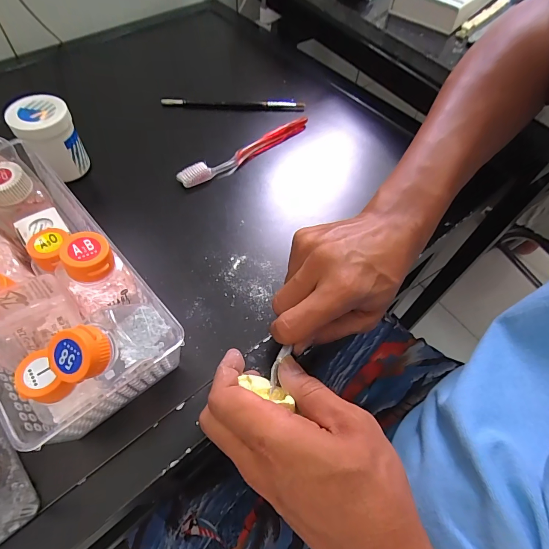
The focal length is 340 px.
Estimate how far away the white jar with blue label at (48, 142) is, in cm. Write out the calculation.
Edges: (24, 96), (79, 179)
Actual size parallel to the image plane ≈ 10.4 cm
Apparent size = √((79 − 24)² + (179 − 96)²) = 100 px
Distance = focal length × actual size / apparent size = 340 × 10.4 / 100 = 35.4 cm
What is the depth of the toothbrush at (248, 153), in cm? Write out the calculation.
Edges: (179, 182), (306, 126)
Actual size parallel to the image plane ≈ 17.0 cm
Apparent size = √((306 − 179)² + (182 − 126)²) = 139 px
Distance = focal length × actual size / apparent size = 340 × 17.0 / 139 = 41.6 cm
